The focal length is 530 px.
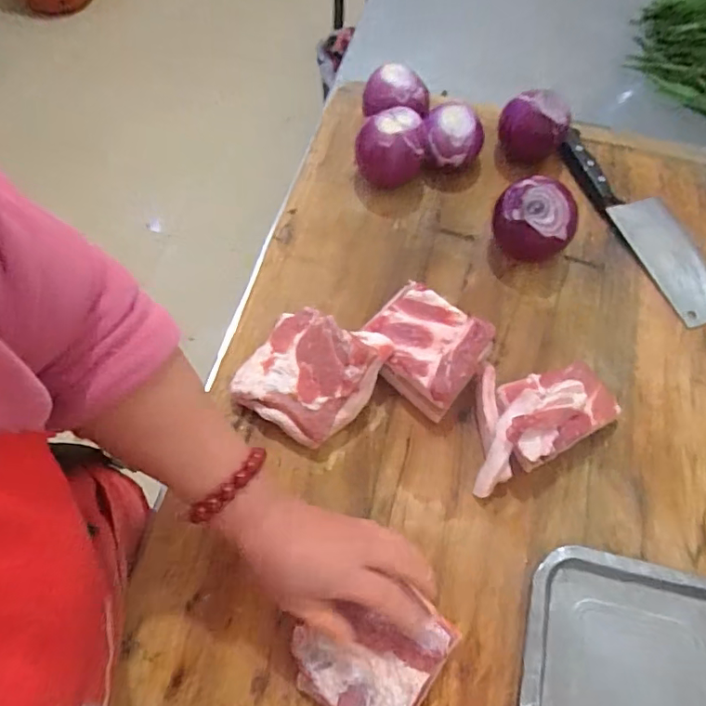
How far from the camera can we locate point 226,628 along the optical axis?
0.445m

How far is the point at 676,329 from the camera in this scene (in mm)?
588

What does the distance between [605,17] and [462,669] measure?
1267 millimetres

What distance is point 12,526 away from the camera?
0.708ft

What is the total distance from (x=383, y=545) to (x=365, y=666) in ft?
0.307

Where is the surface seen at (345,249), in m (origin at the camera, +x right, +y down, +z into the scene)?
(-0.009, -0.124, 0.634)

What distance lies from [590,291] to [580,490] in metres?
0.236

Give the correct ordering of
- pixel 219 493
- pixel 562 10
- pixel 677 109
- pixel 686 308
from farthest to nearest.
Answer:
1. pixel 562 10
2. pixel 677 109
3. pixel 686 308
4. pixel 219 493

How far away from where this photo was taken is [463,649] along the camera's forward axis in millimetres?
444

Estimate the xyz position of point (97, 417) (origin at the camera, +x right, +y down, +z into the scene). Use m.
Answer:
(-0.162, 0.041, 0.335)

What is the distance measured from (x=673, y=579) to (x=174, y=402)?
440mm

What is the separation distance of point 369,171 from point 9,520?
0.548 m

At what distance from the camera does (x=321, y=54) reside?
162.5 cm

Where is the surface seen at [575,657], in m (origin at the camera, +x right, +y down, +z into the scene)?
(0.190, 0.259, 0.451)

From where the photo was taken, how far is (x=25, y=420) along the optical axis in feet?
0.784

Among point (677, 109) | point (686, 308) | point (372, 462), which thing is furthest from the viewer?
point (677, 109)

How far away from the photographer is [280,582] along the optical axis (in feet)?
1.214

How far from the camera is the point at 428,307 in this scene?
547 millimetres

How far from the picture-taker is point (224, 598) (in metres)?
0.452

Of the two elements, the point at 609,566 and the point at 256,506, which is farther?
the point at 609,566

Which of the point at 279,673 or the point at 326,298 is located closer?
the point at 279,673
